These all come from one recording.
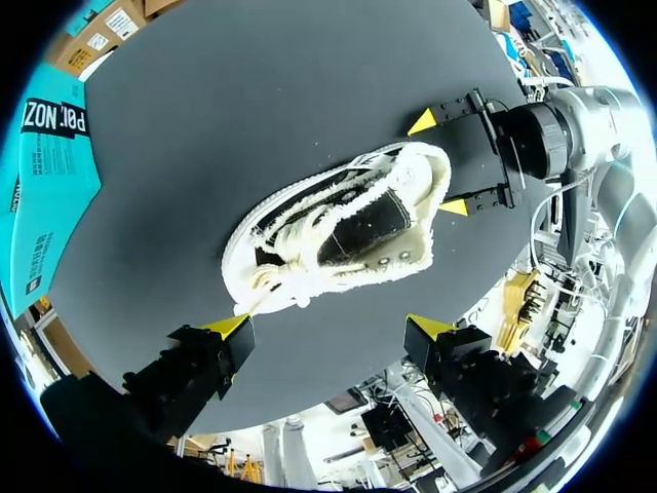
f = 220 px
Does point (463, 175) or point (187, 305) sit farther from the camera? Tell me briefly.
For point (463, 175) versus point (187, 305), the deeper object is point (463, 175).
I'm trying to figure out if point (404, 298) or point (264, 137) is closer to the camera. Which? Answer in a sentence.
Looking at point (404, 298) and point (264, 137), the camera sits closer to point (264, 137).
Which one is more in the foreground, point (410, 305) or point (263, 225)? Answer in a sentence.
Measured from the camera, the closer of point (410, 305) and point (263, 225) is point (263, 225).
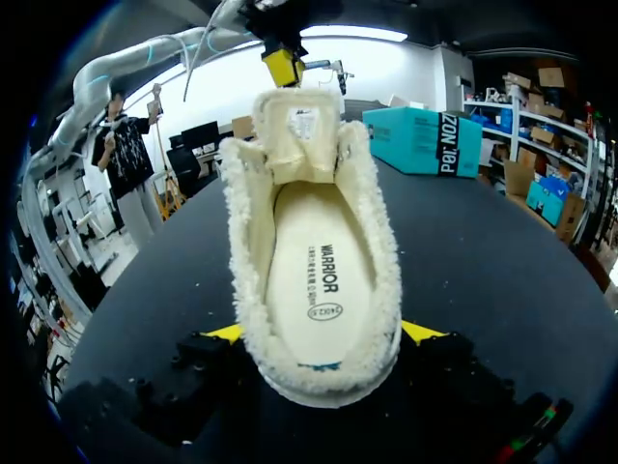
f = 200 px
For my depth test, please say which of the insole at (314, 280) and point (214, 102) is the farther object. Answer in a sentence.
In this photo, of the insole at (314, 280) and point (214, 102), the more distant one is point (214, 102).
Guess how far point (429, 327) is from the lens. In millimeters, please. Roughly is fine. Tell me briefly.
Along the camera's viewing axis, point (429, 327) is 105 mm out.
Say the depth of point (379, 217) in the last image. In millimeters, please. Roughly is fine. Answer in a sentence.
The depth of point (379, 217) in the last image is 88 mm.
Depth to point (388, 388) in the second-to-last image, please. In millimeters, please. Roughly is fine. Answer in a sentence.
The image puts point (388, 388) in the second-to-last image at a depth of 933 mm.
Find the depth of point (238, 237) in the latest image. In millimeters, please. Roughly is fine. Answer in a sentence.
Looking through the camera, point (238, 237) in the latest image is about 87 mm away.
